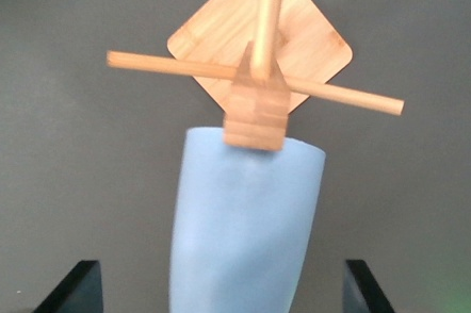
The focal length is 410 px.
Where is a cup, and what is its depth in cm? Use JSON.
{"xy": [246, 201], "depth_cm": 18.3}
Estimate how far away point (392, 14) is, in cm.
48.7
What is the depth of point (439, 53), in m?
0.497
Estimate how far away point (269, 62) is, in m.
0.184
